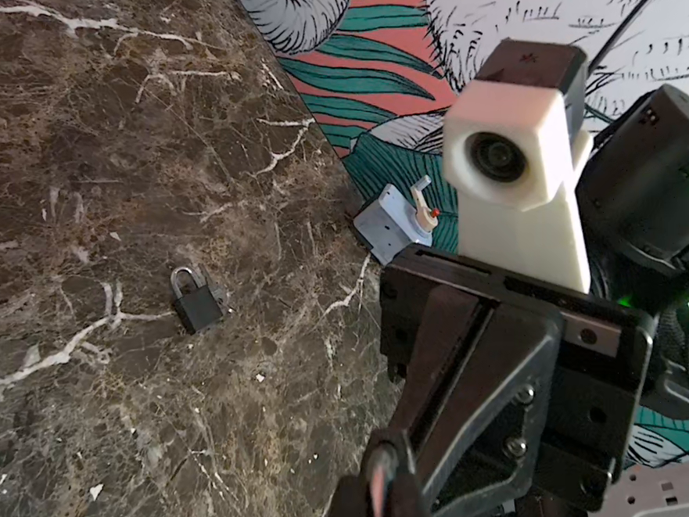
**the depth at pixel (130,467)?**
~13.9 inches.

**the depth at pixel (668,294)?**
~9.7 inches.

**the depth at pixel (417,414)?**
~6.4 inches.

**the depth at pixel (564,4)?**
~23.3 inches.

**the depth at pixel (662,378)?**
~10.2 inches.

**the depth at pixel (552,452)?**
~7.8 inches.

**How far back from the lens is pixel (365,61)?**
~28.3 inches.

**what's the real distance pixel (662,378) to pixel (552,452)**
~4.0 inches.

